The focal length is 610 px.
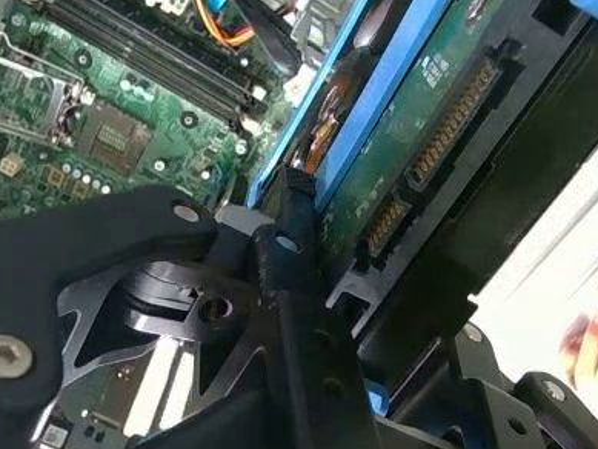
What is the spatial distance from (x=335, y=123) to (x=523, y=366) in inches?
16.34

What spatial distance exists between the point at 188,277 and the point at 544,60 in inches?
2.72

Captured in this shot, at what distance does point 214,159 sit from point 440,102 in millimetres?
321

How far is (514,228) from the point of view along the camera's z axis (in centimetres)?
10.7

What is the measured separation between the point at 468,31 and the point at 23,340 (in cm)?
8.8

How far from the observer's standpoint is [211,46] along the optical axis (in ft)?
1.248

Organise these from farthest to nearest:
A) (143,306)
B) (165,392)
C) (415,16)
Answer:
(165,392) > (415,16) > (143,306)

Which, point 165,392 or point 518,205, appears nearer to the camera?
point 518,205

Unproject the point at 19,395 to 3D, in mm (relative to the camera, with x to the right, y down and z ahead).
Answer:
(-30, 18, 63)

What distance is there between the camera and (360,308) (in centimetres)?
12.2

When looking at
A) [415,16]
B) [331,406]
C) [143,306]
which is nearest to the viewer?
[331,406]

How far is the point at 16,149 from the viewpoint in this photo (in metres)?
0.420

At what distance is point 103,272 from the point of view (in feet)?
0.294

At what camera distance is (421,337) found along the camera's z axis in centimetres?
12.0

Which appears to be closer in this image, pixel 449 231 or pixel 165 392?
pixel 449 231

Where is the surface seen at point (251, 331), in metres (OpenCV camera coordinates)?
(-0.008, 0.017, 0.098)

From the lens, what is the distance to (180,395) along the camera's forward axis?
1.433 ft

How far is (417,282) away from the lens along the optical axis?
0.115 meters

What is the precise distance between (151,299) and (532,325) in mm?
446

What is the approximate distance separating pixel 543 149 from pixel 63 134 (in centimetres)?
37.1

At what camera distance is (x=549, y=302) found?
479 millimetres

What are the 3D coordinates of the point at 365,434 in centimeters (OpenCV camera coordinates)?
(0.8, 2.6, 7.5)

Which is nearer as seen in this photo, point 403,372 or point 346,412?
point 346,412
